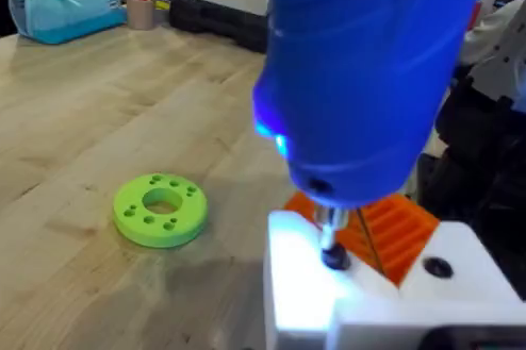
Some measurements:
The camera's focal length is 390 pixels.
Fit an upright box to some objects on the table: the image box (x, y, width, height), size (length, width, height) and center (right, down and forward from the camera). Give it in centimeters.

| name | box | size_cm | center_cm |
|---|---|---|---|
| green round disc | [113, 173, 95, 75] | [8.4, 7.9, 2.1] | [-9.9, 3.7, 37.2] |

